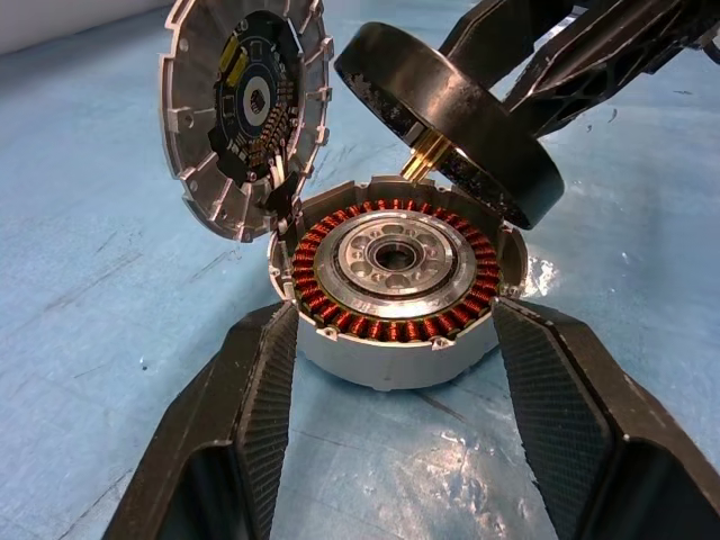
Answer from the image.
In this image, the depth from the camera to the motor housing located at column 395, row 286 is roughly 14 cm.
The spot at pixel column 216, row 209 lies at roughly 12 cm from the camera.
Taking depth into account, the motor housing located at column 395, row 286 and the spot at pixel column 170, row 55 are 9 cm apart.
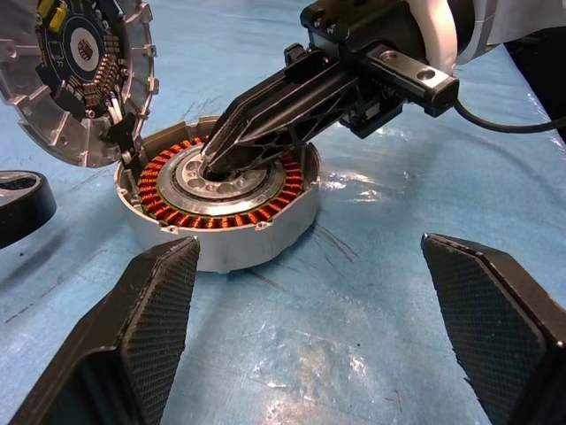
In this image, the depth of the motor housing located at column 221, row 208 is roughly 14 cm.
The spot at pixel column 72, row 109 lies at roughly 12 cm from the camera.
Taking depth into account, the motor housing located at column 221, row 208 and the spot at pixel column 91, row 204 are 8 cm apart.
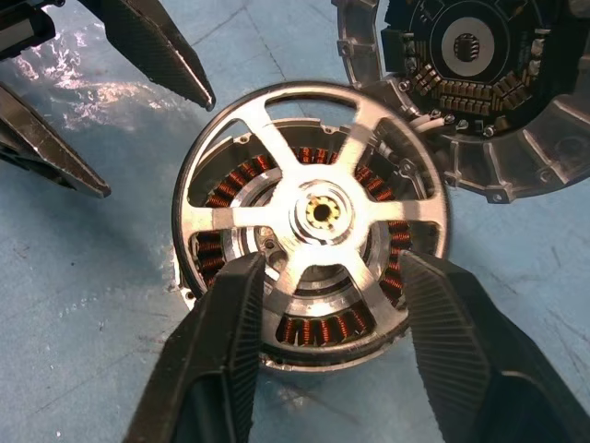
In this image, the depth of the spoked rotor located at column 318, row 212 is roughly 11 cm.
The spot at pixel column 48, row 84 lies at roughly 17 cm from the camera.
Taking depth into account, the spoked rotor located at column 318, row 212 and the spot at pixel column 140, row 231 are 8 cm apart.
